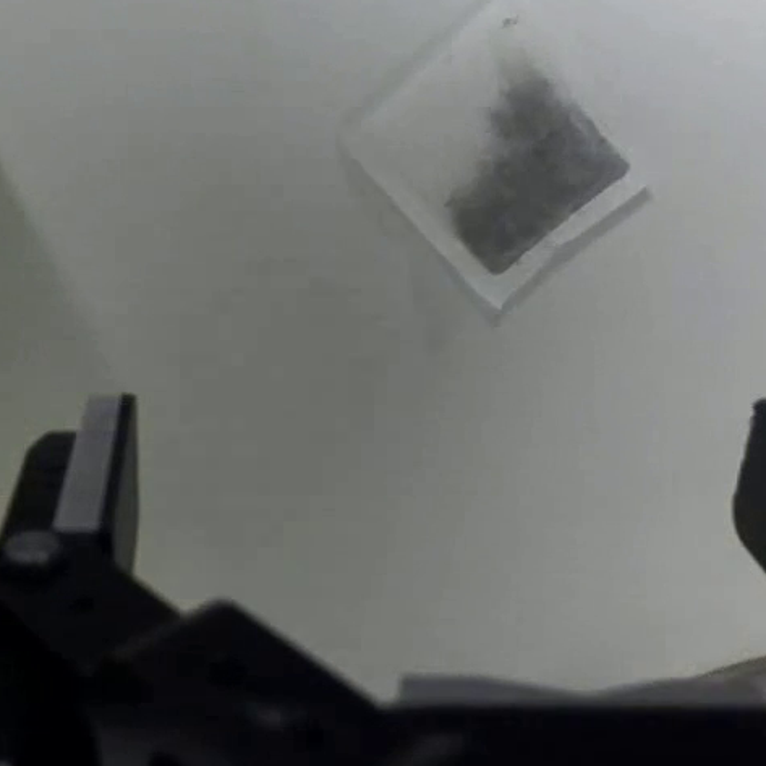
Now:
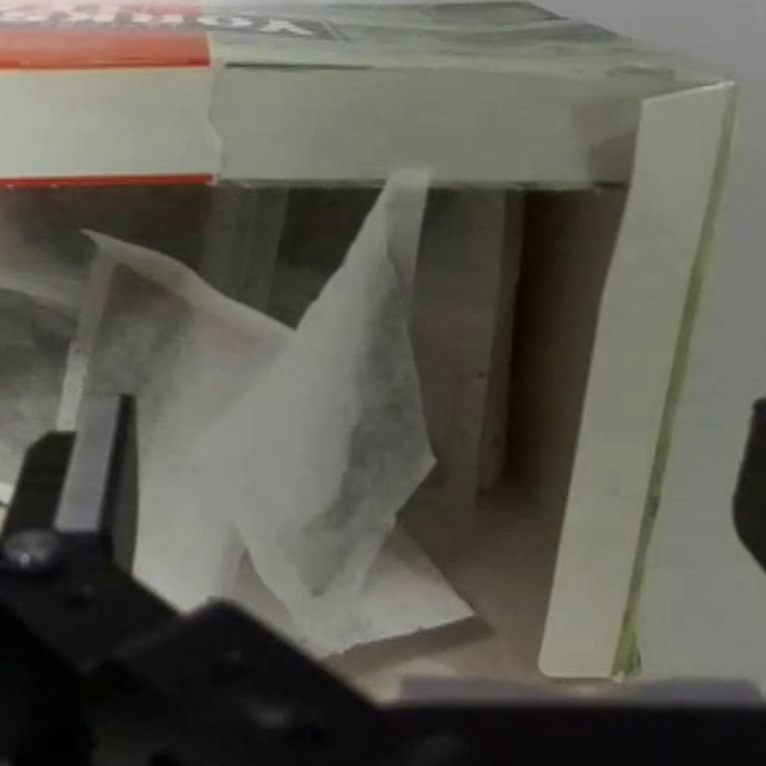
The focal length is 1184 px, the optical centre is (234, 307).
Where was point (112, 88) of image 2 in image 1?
out of view
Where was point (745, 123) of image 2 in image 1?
[150, 215]
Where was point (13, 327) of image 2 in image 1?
out of view
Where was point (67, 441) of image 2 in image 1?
on the gripper
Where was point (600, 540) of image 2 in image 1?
out of view
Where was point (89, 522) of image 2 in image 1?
on the gripper
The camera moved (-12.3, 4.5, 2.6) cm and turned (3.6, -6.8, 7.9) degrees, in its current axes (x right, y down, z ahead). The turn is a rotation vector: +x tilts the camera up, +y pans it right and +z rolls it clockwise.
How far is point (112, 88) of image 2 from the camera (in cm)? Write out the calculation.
In image 1: out of view, so can't triangulate
Depth ≈ 19.1 cm
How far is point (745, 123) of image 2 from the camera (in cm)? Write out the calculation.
In image 1: (150, 215)
Lens distortion: small
Without the rotation = (150, 215) rotated by (-3.6, 6.8, -7.9) degrees = (284, 292)
Parallax in x = 284 − 745 = -461 px
Pixels from centre = 284 − 234 = 50 px
Depth = (focal length × move right − pixels from centre × move ahead) / parallax = (1184 × (-12.3) − 50 × 2.6) / (-461) = (-14563.2 − 130) / (-461) = -14693.2 / (-461) = 31.9 cm
